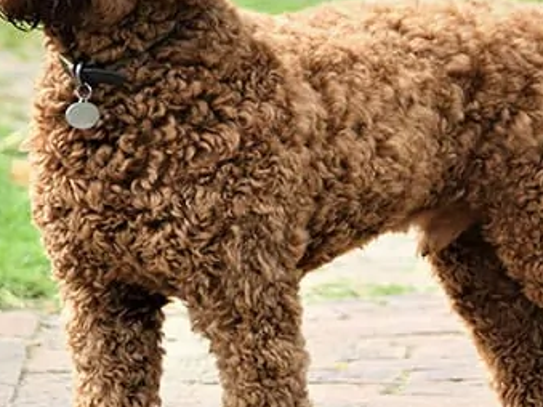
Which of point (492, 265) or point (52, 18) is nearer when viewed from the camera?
point (52, 18)

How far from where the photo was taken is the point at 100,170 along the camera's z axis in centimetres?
439

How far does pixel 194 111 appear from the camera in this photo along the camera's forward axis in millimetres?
4442

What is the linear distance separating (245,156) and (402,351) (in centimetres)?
212

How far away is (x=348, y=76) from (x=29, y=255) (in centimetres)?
297

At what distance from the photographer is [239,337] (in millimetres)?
4490

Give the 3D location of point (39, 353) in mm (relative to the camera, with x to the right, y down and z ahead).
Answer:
(-733, 473, 6377)

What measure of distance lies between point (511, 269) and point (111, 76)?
1214 millimetres

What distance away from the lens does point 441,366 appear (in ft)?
20.6

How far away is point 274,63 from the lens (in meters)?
4.55

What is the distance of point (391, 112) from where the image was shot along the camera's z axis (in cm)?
469

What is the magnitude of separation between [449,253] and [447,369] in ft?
3.60

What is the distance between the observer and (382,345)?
6.51m

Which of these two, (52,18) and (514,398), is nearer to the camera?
(52,18)

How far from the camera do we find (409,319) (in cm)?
682

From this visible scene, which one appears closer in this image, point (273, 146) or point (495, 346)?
point (273, 146)

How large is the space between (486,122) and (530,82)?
0.15 meters

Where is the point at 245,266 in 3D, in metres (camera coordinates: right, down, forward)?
(-0.06, 0.14, 4.45)

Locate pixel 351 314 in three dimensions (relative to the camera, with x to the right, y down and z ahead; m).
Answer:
(0.27, 0.38, 6.90)

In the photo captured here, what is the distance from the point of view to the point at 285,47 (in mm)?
4632

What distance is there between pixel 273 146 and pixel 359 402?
1.62 metres
